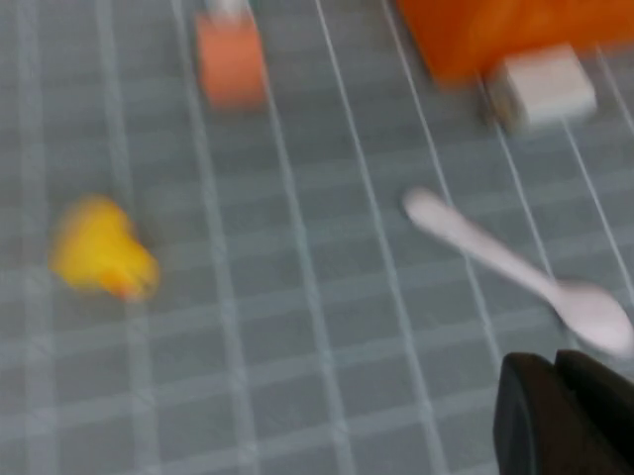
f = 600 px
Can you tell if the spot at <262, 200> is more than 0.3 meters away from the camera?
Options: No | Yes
Yes
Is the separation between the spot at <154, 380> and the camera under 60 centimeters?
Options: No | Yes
Yes
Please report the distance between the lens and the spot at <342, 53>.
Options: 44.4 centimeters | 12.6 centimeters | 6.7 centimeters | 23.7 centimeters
44.4 centimeters
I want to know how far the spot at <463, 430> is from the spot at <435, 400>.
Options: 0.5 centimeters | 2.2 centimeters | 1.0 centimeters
2.2 centimeters
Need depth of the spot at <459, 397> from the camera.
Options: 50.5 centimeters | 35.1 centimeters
35.1 centimeters
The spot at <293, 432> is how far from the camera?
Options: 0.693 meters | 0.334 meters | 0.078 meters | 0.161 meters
0.334 meters
